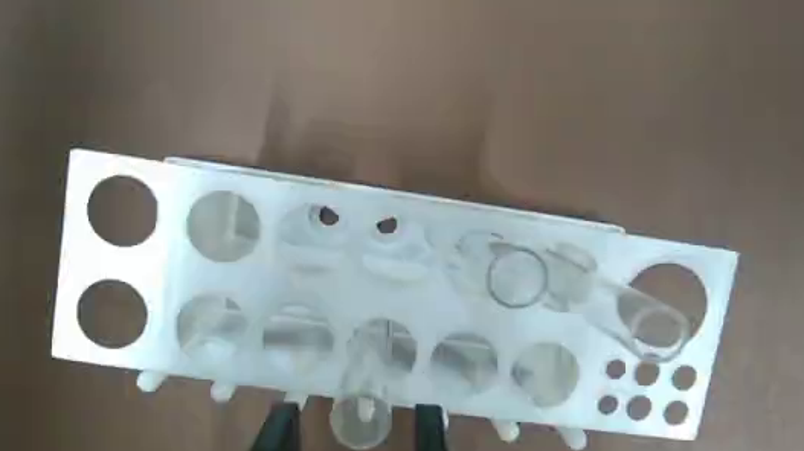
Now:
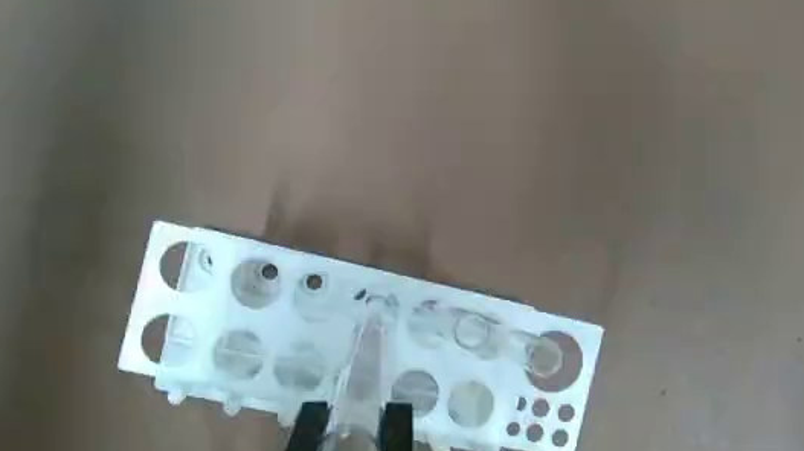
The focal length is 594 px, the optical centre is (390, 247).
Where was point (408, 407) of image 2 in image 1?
moved
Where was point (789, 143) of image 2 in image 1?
out of view
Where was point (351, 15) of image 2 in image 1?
out of view
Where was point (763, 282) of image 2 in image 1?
out of view
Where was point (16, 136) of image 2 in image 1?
out of view
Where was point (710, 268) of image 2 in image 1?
out of view
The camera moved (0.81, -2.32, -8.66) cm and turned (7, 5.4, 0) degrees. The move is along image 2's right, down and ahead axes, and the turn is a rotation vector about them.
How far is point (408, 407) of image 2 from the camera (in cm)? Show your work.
Same point in image 1: it moved, so can't triangulate
Depth ≈ 17.5 cm
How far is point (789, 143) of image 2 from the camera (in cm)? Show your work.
Same point in image 1: out of view, so can't triangulate
Depth ≈ 41.0 cm
